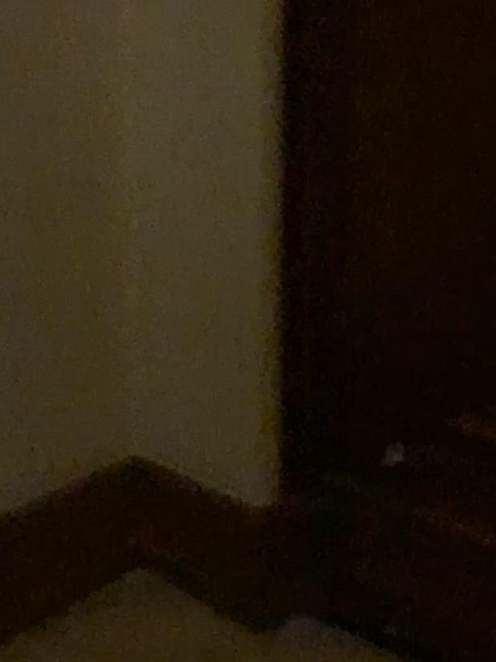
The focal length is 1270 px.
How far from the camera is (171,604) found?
2438 millimetres

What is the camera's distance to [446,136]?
6.49ft

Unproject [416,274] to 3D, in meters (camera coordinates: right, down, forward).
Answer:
(0.28, -0.09, 2.09)

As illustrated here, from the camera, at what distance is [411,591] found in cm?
227

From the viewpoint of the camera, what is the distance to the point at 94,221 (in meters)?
2.33

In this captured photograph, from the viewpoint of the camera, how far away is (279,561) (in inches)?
93.4

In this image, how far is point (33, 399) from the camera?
232 cm

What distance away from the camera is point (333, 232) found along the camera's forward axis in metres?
2.19

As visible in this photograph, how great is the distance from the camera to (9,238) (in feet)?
7.14

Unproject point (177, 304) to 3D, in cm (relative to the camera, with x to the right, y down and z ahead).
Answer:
(-13, -5, 238)

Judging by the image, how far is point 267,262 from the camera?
7.27 ft
